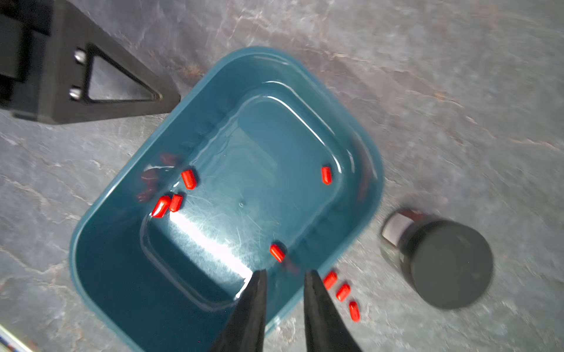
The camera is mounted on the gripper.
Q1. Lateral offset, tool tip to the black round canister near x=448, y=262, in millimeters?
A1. Right by 134 millimeters

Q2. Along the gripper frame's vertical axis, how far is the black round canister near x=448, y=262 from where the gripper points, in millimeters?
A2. Down by 46 millimeters

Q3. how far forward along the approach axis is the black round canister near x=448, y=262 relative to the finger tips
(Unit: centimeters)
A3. 5.2 centimeters

